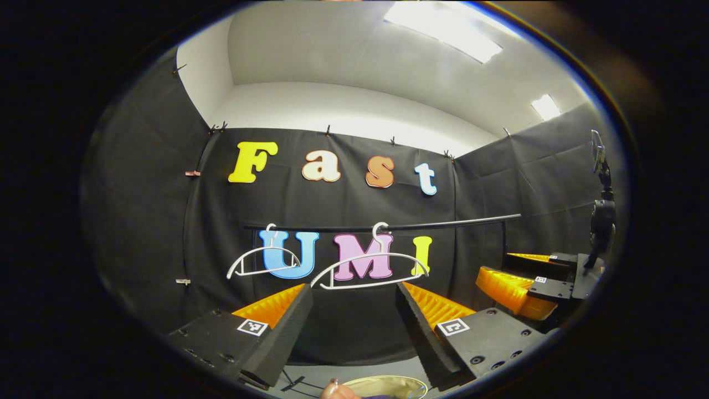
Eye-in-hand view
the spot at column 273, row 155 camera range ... 96.2 centimetres
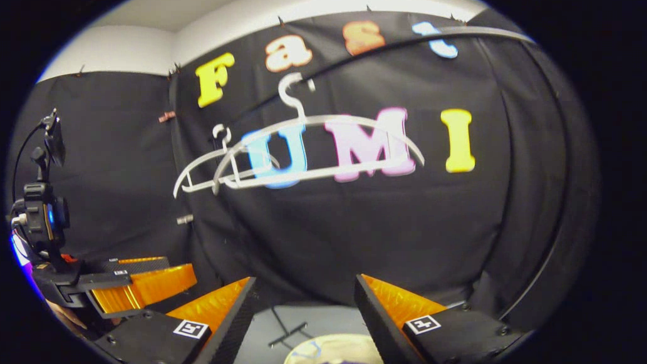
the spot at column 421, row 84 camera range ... 68.1 centimetres
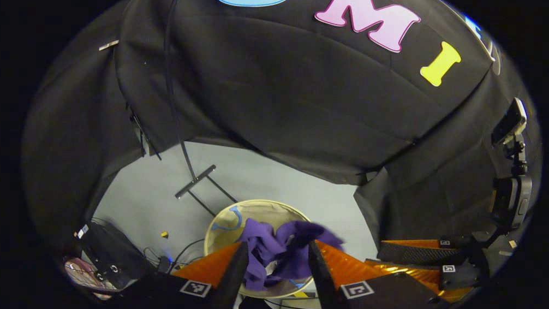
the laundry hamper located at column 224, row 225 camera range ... 49.2 centimetres
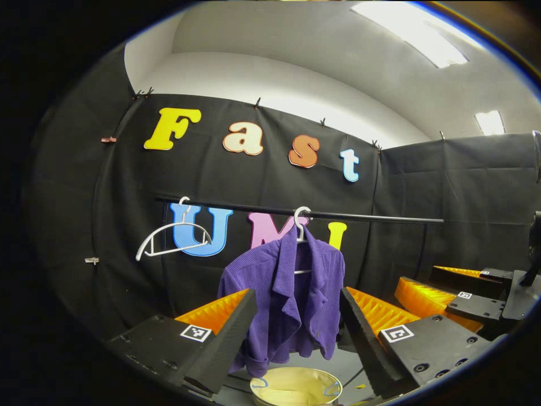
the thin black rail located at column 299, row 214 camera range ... 44.4 centimetres
